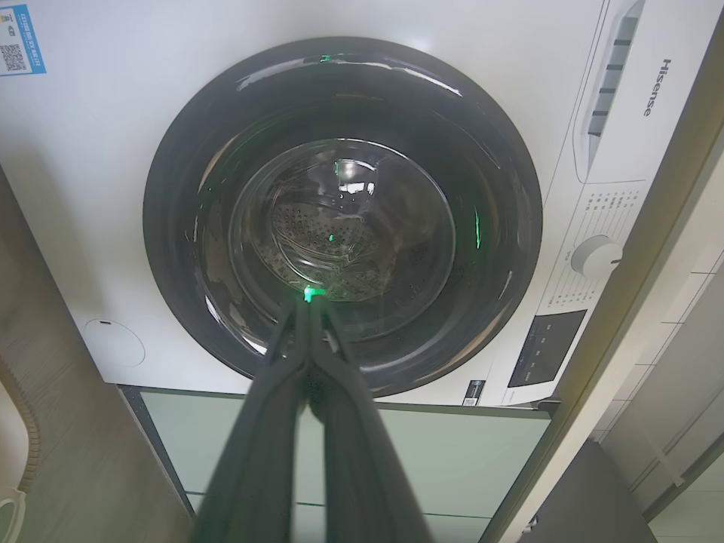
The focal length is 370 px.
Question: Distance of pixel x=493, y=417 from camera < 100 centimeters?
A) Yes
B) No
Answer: A

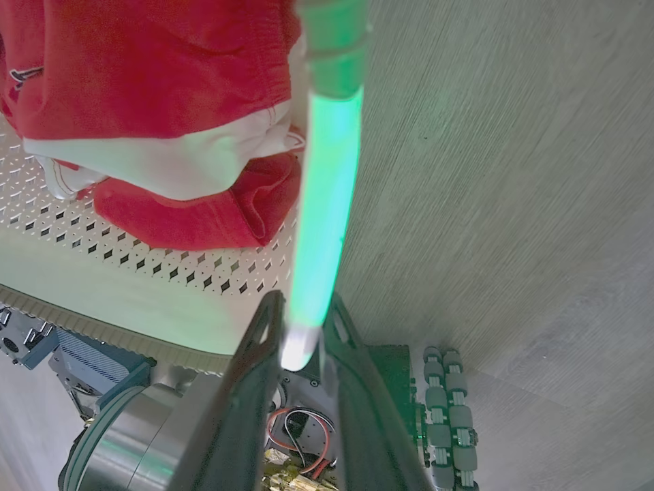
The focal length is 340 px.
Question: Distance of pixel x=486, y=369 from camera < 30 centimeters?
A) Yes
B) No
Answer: B

